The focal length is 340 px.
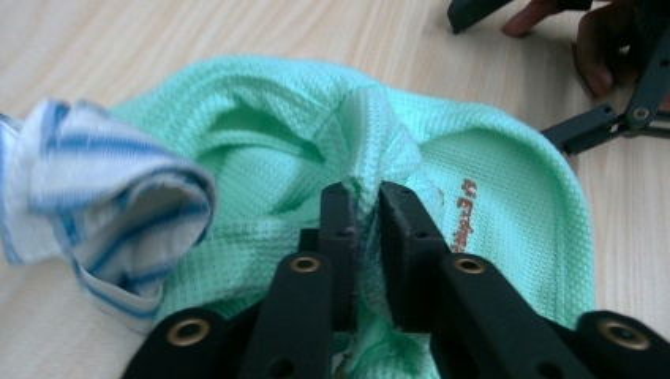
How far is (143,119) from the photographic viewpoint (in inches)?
4.13

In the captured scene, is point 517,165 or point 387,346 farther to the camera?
point 517,165

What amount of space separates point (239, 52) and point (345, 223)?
13.3 cm

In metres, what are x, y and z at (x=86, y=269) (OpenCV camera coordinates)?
(-0.076, 0.024, 0.103)

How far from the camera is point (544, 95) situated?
0.695 feet

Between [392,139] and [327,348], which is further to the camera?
[392,139]

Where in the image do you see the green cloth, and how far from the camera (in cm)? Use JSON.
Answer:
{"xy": [506, 182], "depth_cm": 16.5}

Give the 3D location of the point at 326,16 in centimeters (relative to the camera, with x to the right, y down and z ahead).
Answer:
(-0.5, -10.2, 20.1)

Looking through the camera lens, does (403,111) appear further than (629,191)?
No

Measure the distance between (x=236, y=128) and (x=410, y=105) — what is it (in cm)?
7.3

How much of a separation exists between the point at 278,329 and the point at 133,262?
0.229 feet

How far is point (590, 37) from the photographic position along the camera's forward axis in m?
0.222

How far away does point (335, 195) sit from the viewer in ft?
0.311

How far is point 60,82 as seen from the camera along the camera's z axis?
0.149 m

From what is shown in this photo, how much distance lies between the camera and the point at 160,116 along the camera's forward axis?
108 mm

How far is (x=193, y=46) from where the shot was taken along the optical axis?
0.172 m

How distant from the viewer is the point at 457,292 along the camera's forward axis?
62 mm

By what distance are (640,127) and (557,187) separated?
0.140 ft
